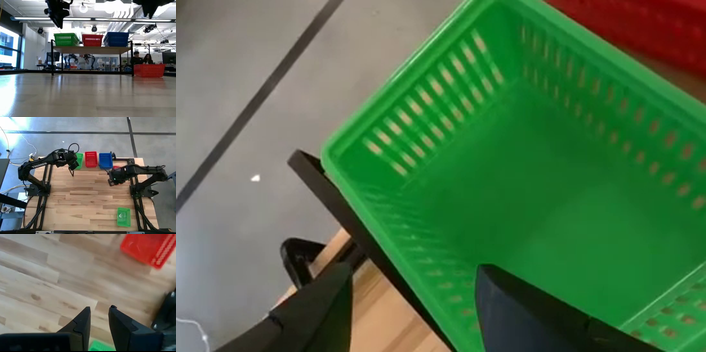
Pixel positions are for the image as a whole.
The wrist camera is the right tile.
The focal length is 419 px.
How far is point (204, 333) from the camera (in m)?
1.671
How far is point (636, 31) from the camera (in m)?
0.187
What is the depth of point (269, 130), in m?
1.760
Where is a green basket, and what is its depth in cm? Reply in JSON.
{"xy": [574, 221], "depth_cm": 19.4}
